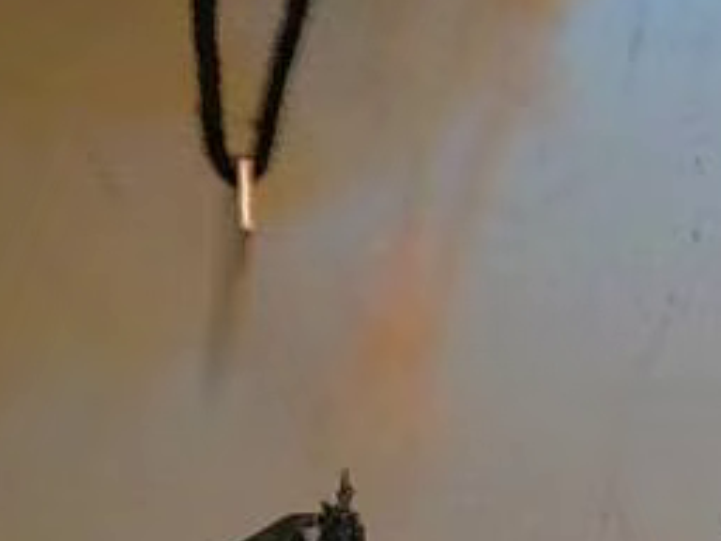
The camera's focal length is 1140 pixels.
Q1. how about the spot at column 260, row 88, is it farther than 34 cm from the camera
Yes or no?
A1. no

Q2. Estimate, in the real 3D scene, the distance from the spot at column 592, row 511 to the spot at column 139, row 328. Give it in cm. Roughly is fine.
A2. about 12 cm

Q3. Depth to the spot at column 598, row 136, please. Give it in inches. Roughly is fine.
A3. about 9 in

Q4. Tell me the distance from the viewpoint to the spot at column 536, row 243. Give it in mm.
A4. about 235 mm

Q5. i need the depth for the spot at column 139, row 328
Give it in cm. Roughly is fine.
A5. about 28 cm

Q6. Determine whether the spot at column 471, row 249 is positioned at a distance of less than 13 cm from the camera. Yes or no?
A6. no

